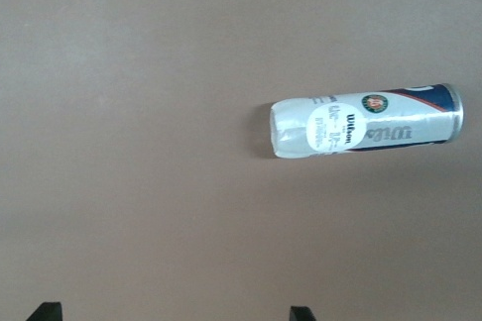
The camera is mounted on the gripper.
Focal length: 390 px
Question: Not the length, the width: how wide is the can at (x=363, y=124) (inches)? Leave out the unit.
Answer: 2.7

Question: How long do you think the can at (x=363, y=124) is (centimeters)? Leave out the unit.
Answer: 22.1

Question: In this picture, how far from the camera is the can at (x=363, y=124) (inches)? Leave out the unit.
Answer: 17.7

